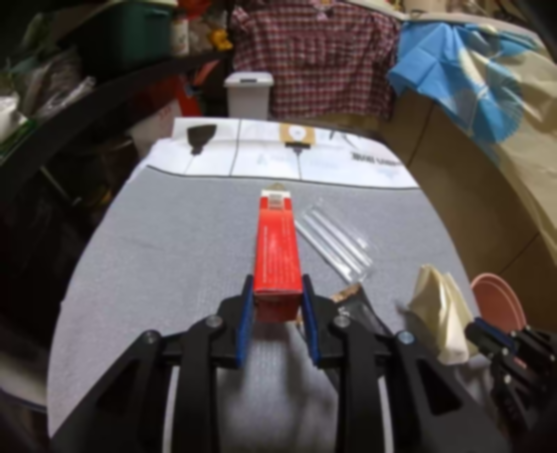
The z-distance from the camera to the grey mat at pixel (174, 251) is 191 mm.
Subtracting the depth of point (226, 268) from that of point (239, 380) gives -63 mm.
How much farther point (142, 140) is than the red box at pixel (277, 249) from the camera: 243 mm.
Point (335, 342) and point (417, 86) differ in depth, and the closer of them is point (335, 342).
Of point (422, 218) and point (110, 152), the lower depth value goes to point (422, 218).
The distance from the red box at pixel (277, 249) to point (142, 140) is 431 mm.
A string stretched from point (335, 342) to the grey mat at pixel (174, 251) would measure 174 mm.
